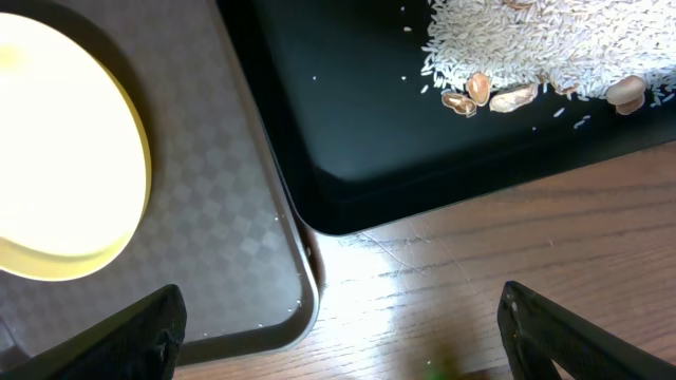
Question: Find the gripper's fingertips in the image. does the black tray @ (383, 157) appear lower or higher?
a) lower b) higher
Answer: b) higher

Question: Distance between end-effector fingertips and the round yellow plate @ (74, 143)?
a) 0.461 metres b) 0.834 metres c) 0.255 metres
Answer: c) 0.255 metres

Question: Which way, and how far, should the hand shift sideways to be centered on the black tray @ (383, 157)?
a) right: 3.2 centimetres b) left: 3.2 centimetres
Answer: a) right: 3.2 centimetres

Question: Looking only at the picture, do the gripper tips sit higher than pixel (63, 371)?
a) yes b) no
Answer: a) yes

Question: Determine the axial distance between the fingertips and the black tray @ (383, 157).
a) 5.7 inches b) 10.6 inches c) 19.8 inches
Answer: a) 5.7 inches

